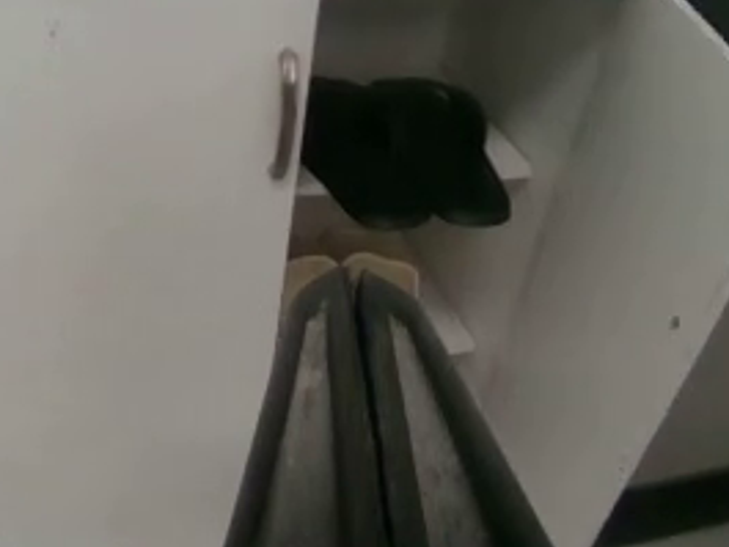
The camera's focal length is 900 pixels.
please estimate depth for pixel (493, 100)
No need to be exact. About 0.85 meters
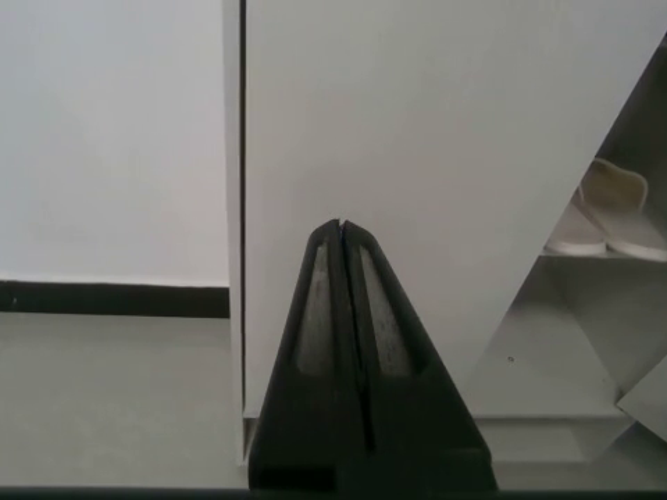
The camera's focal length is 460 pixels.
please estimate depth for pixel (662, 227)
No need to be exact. About 0.52 meters
